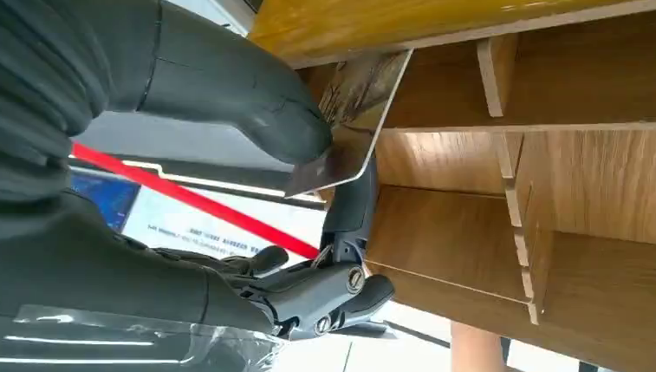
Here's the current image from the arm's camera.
Distance of point (522, 295) from the lens? Answer: It's roughly 21 cm from the lens.
How far is point (431, 250) located from point (622, 319)? Answer: approx 11 cm
How far is point (522, 295) located from point (571, 323)? Answer: It's about 3 cm.
How far does the camera sit from point (474, 186)? Answer: I'd estimate 24 cm.
